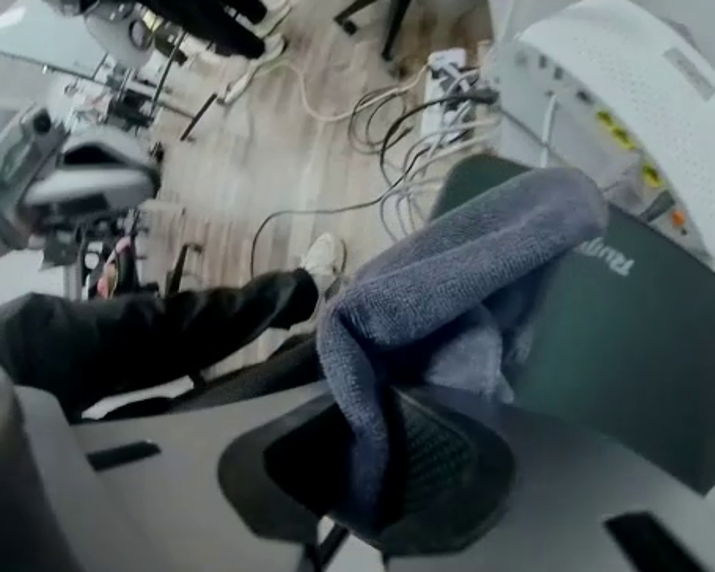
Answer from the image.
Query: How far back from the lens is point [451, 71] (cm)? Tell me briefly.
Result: Somewhere near 32.6 cm.
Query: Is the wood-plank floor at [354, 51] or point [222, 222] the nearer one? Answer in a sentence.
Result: The wood-plank floor at [354, 51] is nearer the lens.
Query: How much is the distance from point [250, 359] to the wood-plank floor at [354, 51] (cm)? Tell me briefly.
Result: approx 131.7 cm
